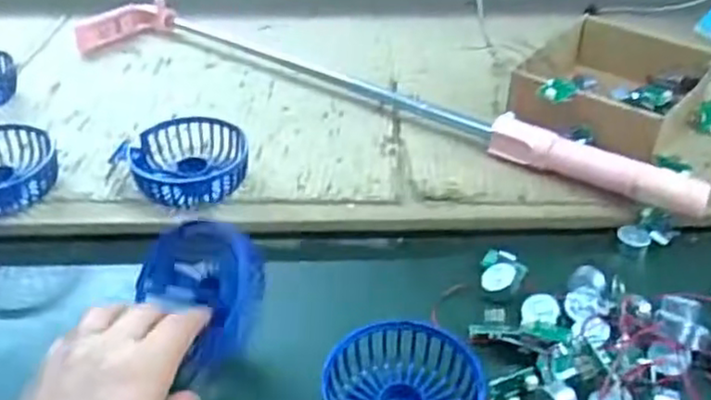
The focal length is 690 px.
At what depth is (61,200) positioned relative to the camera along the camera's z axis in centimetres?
53.4

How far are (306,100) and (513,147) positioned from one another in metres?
0.21

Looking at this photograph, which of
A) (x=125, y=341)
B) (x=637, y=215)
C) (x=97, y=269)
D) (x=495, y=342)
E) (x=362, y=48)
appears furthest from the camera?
(x=362, y=48)

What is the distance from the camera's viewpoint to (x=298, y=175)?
558mm

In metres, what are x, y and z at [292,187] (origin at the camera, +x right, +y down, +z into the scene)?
(-0.050, -0.011, 0.548)

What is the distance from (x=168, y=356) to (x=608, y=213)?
34.0cm

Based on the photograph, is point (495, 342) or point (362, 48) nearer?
point (495, 342)

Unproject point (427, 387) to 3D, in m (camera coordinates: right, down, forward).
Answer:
(0.043, 0.111, 0.412)

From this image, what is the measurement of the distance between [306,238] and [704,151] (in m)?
0.35

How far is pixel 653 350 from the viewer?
0.43 metres

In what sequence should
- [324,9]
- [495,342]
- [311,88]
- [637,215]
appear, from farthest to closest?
[324,9], [311,88], [637,215], [495,342]

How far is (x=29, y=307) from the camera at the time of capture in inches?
21.46

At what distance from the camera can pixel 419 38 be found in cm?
77.3

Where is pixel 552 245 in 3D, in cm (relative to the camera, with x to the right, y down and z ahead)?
(14.9, 3.4, 52.0)

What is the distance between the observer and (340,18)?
2.739ft

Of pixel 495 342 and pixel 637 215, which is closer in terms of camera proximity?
pixel 495 342

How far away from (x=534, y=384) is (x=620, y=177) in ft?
0.62

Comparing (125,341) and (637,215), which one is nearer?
(125,341)

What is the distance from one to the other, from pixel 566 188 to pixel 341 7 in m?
0.44

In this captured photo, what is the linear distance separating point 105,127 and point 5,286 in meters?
0.16

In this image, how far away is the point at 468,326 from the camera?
459mm

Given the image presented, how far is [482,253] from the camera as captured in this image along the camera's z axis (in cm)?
51.0

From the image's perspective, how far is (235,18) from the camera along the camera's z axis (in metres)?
0.82
